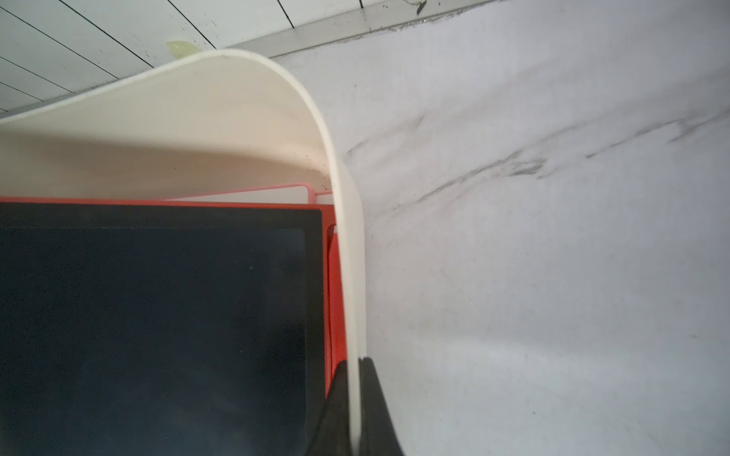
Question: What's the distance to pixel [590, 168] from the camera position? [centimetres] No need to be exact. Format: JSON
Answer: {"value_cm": 11}

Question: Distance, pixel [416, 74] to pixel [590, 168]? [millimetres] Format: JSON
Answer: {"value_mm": 96}

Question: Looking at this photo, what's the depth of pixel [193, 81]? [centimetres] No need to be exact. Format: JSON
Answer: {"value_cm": 9}

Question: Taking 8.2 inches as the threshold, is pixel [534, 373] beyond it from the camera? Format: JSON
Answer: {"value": false}

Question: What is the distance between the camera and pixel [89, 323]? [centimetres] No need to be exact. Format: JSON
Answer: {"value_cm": 10}

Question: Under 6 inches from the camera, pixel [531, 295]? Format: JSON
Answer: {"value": true}

